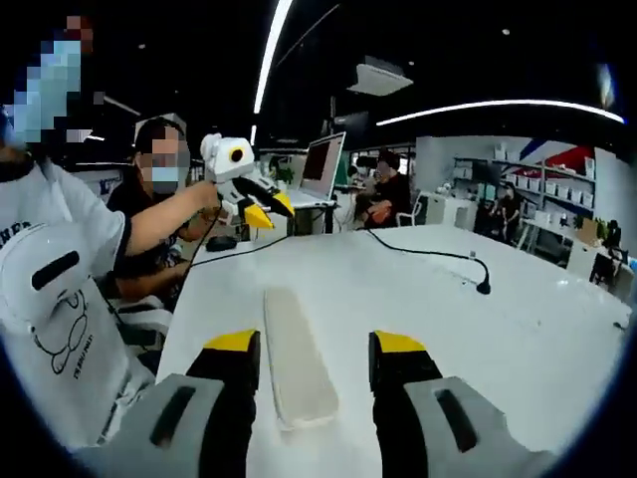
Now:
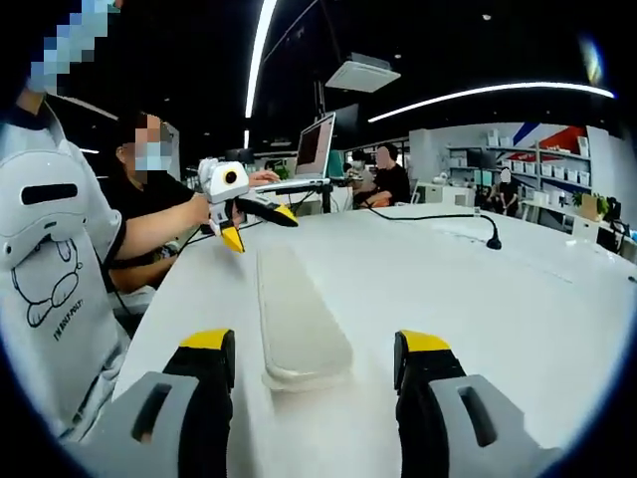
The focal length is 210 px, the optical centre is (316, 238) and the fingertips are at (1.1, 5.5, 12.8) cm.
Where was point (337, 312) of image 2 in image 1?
[328, 356]
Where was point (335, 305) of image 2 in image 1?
[327, 348]
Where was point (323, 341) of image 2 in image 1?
[315, 385]
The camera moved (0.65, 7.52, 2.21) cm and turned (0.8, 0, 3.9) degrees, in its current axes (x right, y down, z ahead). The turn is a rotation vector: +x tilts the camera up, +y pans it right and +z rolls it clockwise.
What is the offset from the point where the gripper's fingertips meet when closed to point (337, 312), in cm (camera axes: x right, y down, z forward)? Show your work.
Match in image 1: (328, 356)
Lens distortion: too large to triangulate
Depth ≈ 20.5 cm
Right of the camera ≈ 2.2 cm
Down from the camera ≈ 7.6 cm
From the fingertips = (right, down, depth) − fingertips = (2.2, 7.6, 20.5) − (1.1, 5.5, 12.8) = (1.1, 2.1, 7.7) cm
Is that point where the fingertips would close? no
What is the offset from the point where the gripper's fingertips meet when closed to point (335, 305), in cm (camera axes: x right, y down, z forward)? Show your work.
Match in image 1: (327, 348)
Lens distortion: too large to triangulate
Depth ≈ 21.8 cm
Right of the camera ≈ 2.1 cm
Down from the camera ≈ 7.2 cm
From the fingertips = (right, down, depth) − fingertips = (2.1, 7.2, 21.8) − (1.1, 5.5, 12.8) = (1.0, 1.7, 9.0) cm
Is that point where the fingertips would close? no
